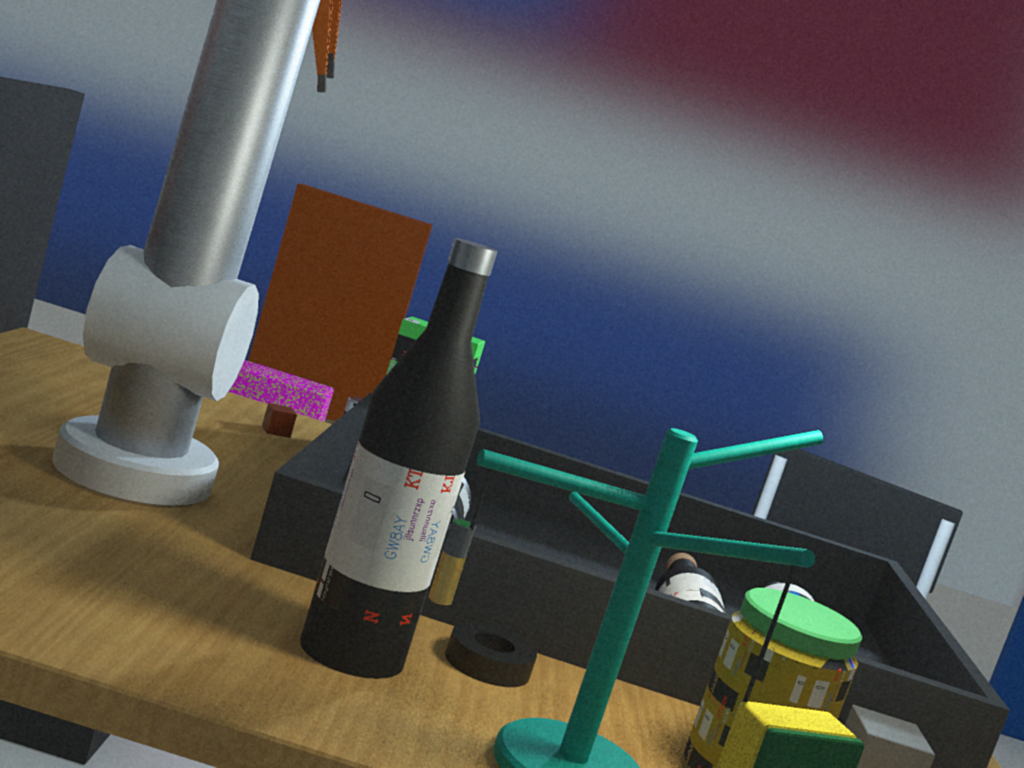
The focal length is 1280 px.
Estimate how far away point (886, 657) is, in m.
1.273
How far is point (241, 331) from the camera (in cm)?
110.0
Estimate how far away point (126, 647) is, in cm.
80.7
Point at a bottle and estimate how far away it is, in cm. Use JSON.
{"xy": [402, 487], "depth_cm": 84.4}
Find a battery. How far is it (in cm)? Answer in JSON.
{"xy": [451, 562], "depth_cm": 75.2}
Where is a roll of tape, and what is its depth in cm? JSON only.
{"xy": [490, 654], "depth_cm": 92.8}
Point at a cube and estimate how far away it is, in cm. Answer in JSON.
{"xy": [279, 420], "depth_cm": 139.6}
